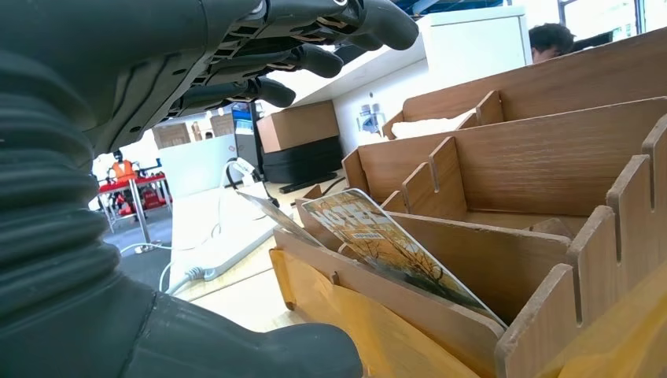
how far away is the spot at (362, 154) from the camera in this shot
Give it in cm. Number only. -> 28
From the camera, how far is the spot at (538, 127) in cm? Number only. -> 16
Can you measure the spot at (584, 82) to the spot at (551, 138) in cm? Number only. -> 5
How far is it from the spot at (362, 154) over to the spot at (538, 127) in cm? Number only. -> 14
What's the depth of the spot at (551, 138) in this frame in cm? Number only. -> 16
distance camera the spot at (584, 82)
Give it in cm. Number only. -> 18
